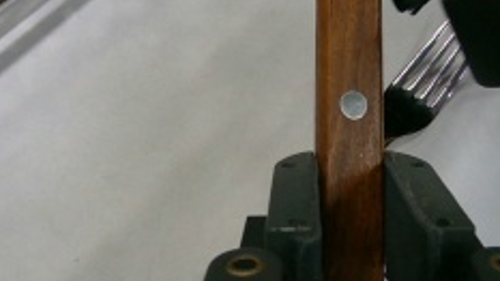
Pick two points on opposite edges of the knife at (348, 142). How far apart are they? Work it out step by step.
Actual size ≈ 1.3 cm
Opposite edges: (316, 142), (383, 142)
Size in the image = 383 - 316 = 67 px
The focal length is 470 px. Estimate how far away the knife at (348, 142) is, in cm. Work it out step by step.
Distance = focal length * actual size / size in the image = 470 * 1.3 / 67 = 9.1 cm
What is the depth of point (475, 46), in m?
0.09
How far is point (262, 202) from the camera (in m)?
0.18
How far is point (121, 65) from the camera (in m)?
0.20
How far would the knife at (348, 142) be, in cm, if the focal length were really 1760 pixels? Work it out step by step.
Distance = focal length * actual size / size in the image = 1760 * 1.3 / 67 = 34.1 cm
